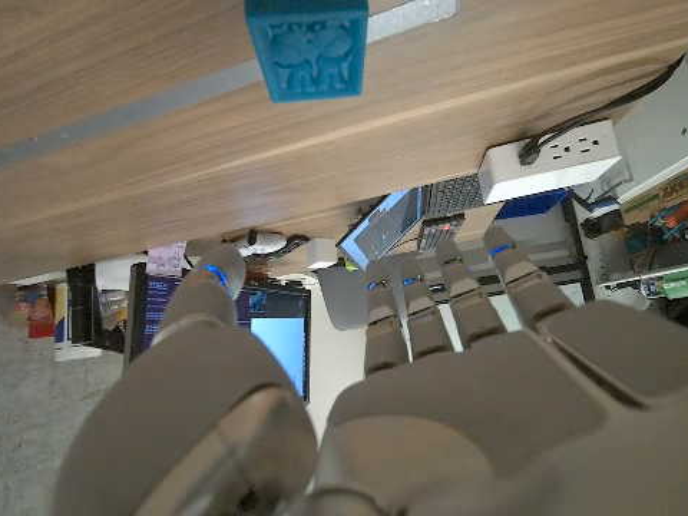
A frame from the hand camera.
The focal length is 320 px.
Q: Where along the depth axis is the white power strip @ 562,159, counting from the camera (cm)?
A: 36.7 centimetres
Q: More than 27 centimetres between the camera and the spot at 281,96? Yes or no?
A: no
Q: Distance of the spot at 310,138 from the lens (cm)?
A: 32.8 centimetres
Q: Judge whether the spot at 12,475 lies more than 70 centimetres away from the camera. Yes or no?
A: yes
